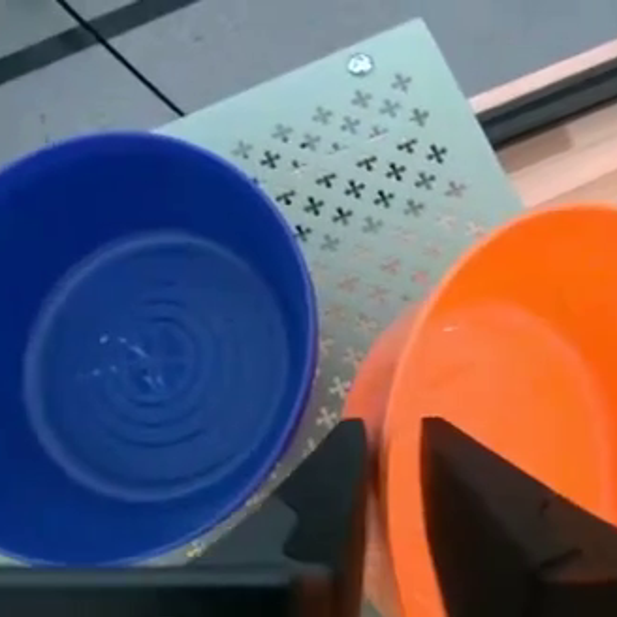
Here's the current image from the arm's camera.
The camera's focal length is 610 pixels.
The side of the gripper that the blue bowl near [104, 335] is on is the left.
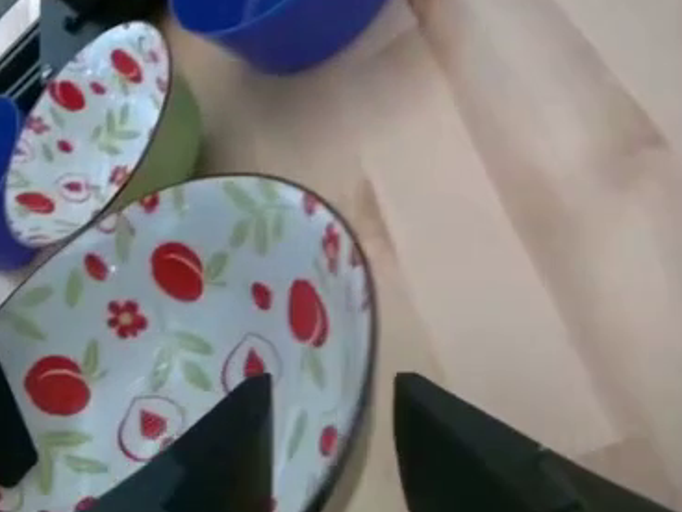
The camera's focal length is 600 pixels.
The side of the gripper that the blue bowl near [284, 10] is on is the left.
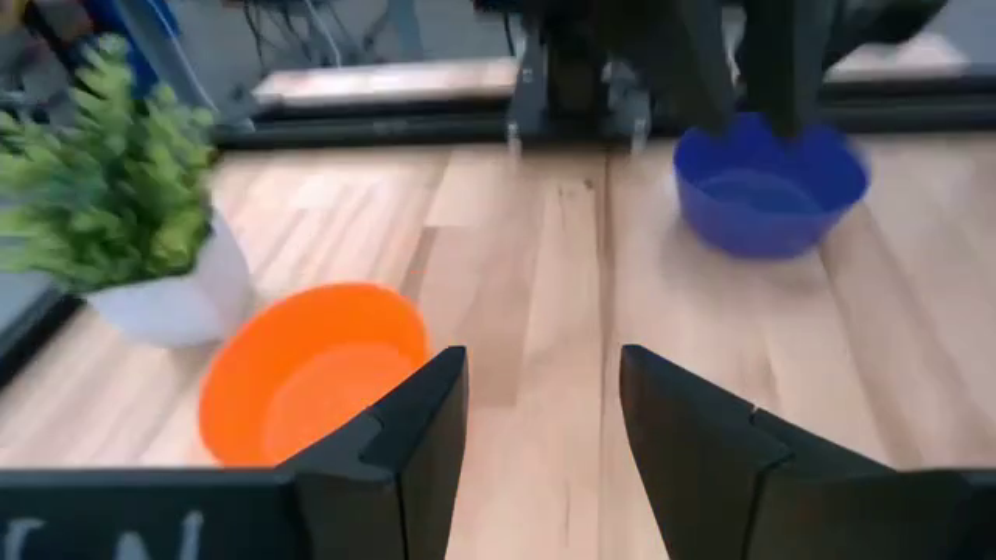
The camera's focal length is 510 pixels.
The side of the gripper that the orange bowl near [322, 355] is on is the left.
